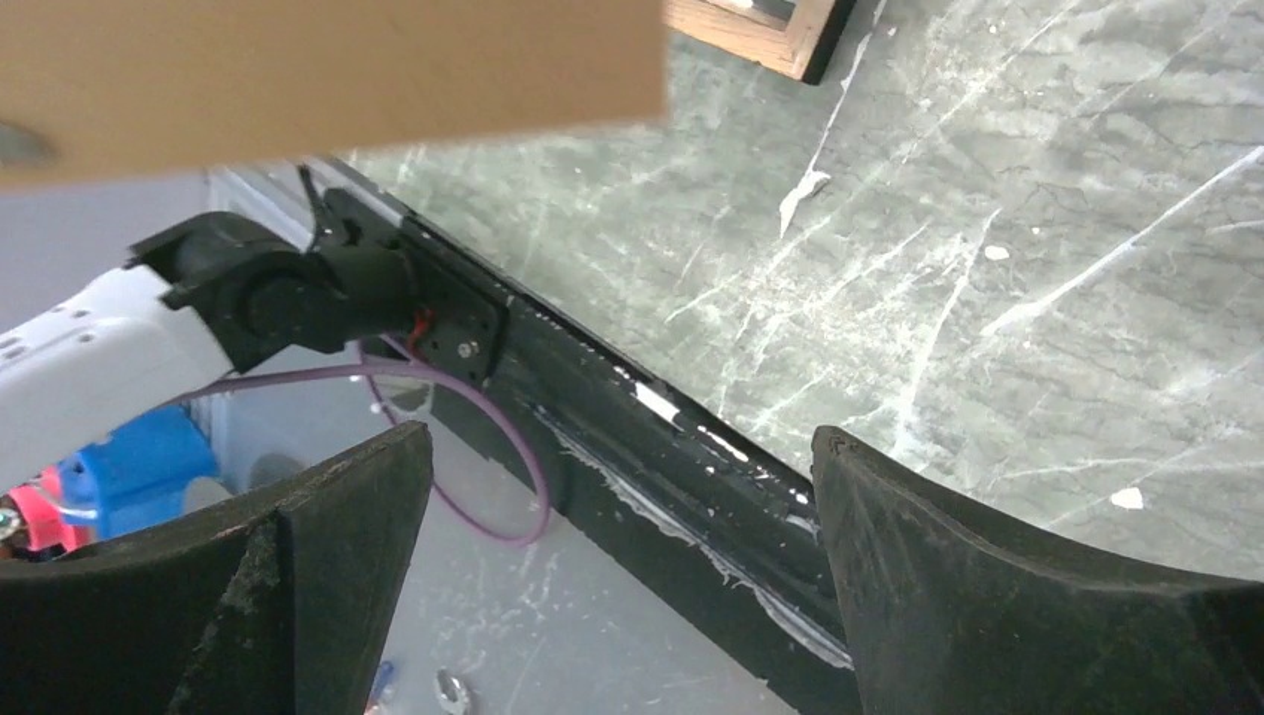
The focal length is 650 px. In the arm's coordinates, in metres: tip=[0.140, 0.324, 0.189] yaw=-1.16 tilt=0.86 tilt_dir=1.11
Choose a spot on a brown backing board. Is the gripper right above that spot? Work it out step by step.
Brown backing board: pixel (160, 85)
Going straight down, the gripper lands at: (871, 316)
Gap right in the image: about -0.097 m
Gap up in the image: about 0.078 m
Image right, in the arm's axes = (cos(yaw), sin(yaw)) = (cos(-1.16), sin(-1.16)) = (0.399, -0.917)
Image up, in the arm's axes = (-sin(yaw), cos(yaw)) = (0.917, 0.399)
Move = gap right * image right + gap up * image up = -0.097 * (0.399, -0.917) + 0.078 * (0.917, 0.399) = (0.033, 0.120) m
New position = tip + move = (0.140, 0.324) + (0.033, 0.120) = (0.173, 0.444) m
Length of the move = sqrt(0.033^2 + 0.120^2) = 0.124 m
Lined up (within 0.02 m)? 0.124 >= 0.02, so no
